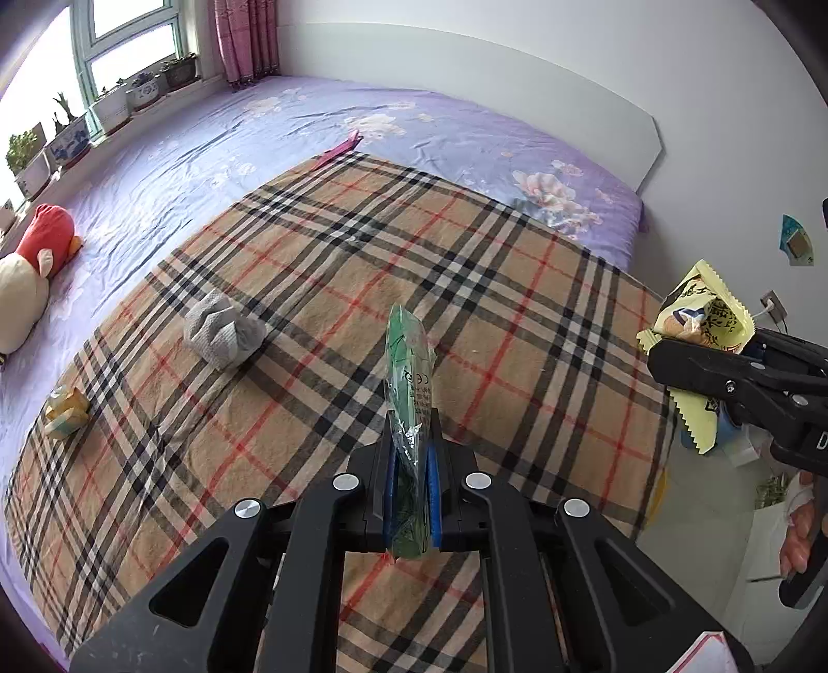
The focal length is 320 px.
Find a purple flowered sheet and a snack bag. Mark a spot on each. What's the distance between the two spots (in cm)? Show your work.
Purple flowered sheet: at (191, 166), depth: about 72.1 cm
Snack bag: at (409, 353), depth: about 10.5 cm
Difference in the image plane: about 90.3 cm
Depth difference = 72.1 - 10.5 = 61.6 cm
Total distance = sqrt(difference in the image plane^2 + depth difference^2) = sqrt(90.3^2 + 61.6^2) = 109.3 cm
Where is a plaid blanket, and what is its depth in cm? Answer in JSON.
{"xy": [542, 379], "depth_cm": 16.1}
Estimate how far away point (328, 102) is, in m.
0.948
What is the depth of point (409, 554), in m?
0.093
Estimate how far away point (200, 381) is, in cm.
15.3
